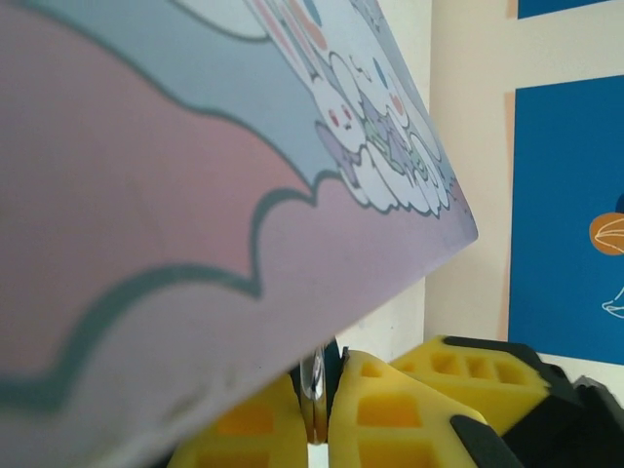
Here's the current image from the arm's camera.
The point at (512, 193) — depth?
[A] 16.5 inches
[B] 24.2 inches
[B]
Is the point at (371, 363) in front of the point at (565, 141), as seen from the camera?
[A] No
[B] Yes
[B]
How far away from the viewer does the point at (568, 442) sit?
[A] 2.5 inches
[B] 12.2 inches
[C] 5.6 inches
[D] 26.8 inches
[C]
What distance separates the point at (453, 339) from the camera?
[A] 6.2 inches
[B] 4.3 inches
[A]
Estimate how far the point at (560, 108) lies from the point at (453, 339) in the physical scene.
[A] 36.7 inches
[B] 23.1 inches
[B]
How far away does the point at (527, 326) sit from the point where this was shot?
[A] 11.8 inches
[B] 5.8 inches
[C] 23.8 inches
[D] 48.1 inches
[C]
